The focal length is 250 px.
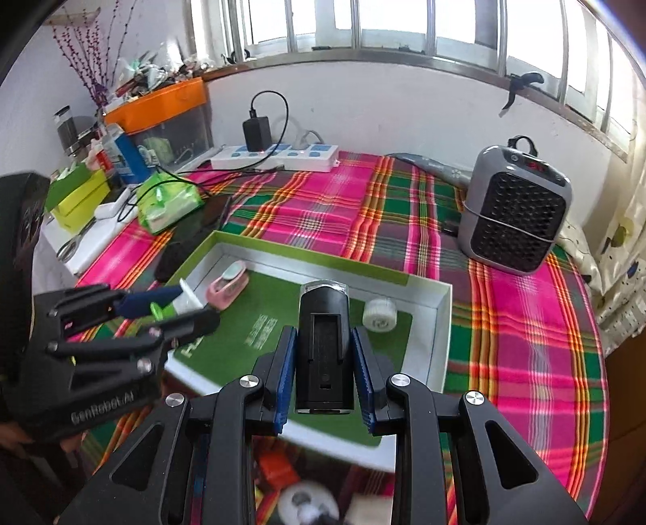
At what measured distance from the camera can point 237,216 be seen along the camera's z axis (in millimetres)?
317

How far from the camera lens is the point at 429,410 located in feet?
0.201

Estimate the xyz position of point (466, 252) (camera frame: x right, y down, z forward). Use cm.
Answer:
(16.0, -2.1, 24.0)

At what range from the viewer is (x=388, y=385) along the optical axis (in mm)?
76

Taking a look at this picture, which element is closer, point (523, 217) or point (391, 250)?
point (523, 217)

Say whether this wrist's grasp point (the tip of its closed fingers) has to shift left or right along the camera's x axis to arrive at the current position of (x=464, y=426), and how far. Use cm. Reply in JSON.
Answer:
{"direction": "right", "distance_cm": 4.4}

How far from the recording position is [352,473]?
0.125 meters

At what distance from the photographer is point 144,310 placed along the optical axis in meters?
0.139

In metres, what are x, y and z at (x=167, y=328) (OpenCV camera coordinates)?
(-0.083, 0.031, 0.114)

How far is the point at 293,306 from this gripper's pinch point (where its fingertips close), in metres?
0.094

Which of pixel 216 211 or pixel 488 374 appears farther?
pixel 216 211

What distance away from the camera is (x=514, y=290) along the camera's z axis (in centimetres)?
21.5

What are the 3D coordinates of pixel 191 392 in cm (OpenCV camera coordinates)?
(-10.6, 10.0, 16.6)

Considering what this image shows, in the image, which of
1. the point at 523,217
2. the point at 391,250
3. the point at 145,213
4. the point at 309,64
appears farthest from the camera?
the point at 309,64

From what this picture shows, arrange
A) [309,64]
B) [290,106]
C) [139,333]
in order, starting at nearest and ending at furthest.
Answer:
[139,333] → [309,64] → [290,106]

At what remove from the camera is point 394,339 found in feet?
0.628

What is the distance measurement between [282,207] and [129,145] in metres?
0.476

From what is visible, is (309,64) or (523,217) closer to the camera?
(523,217)

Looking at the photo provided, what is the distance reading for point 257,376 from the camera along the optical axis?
0.271 ft

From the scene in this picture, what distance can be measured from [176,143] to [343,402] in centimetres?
62.8

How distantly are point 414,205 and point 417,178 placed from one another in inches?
3.73

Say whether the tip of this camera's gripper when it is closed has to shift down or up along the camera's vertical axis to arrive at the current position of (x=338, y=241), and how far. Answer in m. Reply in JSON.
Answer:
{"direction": "up", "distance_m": 0.070}

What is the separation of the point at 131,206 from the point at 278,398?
0.540 m

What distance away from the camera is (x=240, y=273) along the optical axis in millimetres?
225

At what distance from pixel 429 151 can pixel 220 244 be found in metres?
0.410

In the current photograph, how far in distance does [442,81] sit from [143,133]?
2.095 ft

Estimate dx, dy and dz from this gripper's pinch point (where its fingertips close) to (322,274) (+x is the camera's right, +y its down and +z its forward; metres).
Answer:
(0.000, -0.033, 0.100)
